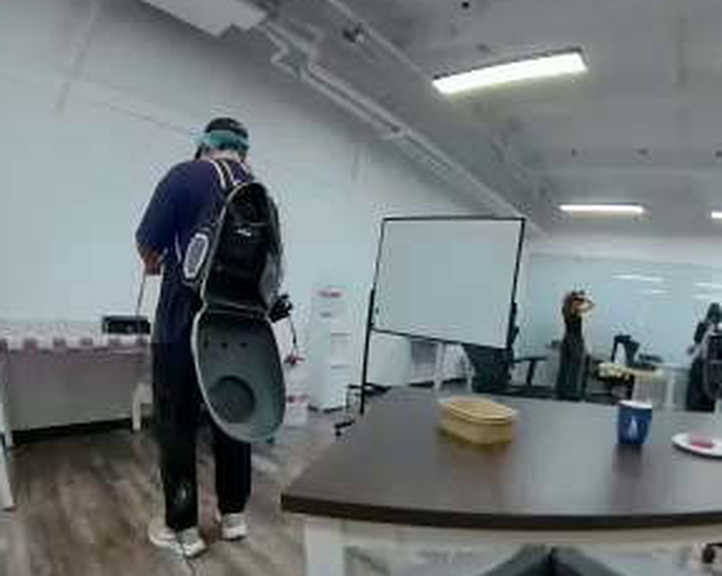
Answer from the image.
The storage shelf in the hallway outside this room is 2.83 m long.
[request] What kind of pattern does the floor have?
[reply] Wood-grain planks
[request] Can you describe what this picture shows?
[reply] A person wearing an open backpack stands with their back to the camera in a bright room with a table, a whiteboard and other people in the background.
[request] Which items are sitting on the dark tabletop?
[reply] A tub, a cup and a plate
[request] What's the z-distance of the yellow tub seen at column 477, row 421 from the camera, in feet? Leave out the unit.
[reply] 2.2
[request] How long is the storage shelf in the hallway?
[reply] The storage shelf in the hallway is 2.83 m long.
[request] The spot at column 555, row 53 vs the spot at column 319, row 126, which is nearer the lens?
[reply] spot at column 555, row 53
